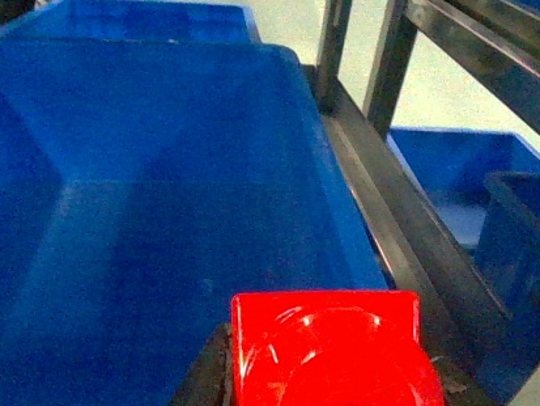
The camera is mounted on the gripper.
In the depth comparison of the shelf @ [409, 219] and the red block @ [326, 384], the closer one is the red block.
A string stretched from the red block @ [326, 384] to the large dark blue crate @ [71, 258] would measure 48.0 centimetres.
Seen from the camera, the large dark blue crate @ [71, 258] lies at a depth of 50.8 centimetres.
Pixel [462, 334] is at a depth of 49.2 centimetres.
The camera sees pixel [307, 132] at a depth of 39.8 centimetres.
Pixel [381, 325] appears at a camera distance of 7.6 centimetres.
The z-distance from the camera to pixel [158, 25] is 96.7 centimetres.
